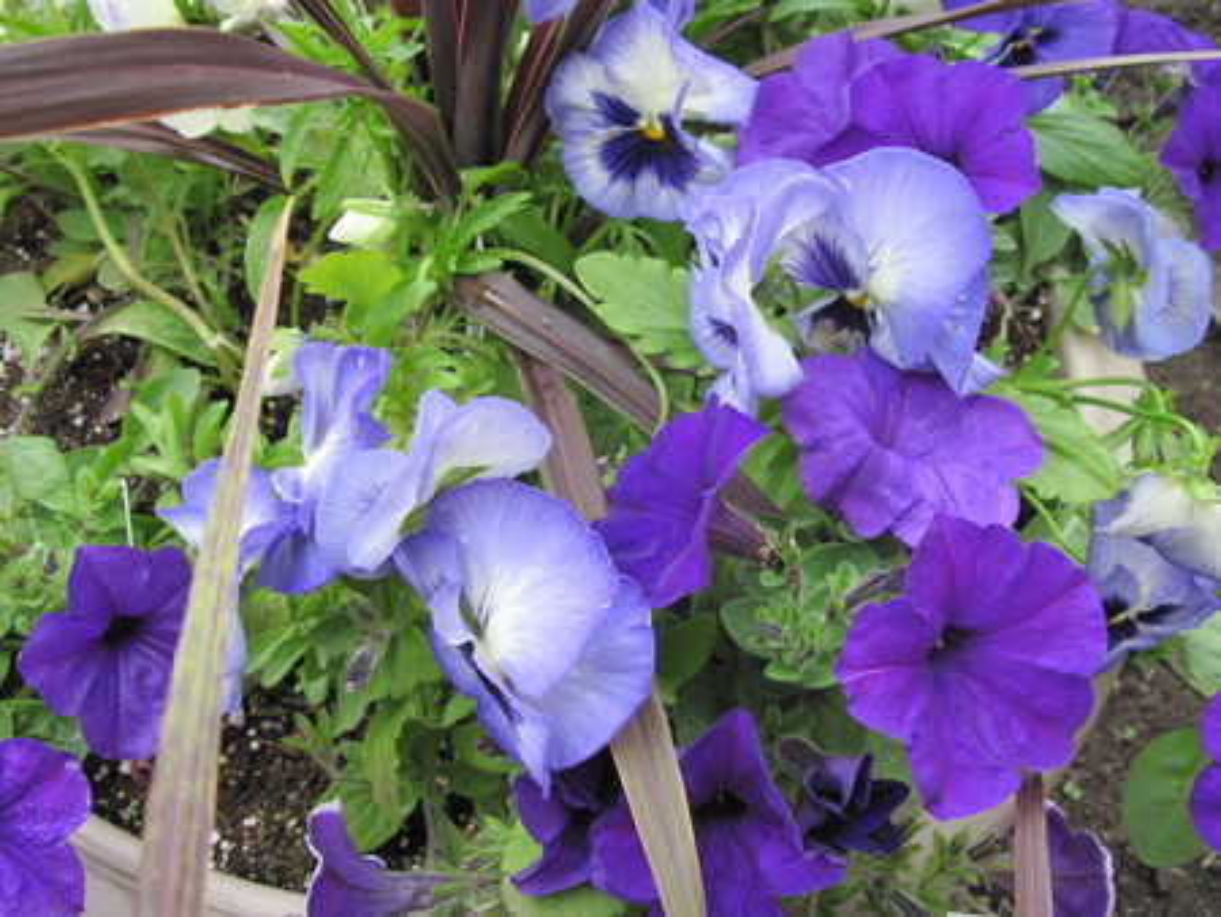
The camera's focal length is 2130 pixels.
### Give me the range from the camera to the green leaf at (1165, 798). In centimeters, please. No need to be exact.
55 centimeters

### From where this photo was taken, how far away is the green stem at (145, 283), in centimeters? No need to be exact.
62 centimeters

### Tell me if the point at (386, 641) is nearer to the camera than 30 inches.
yes

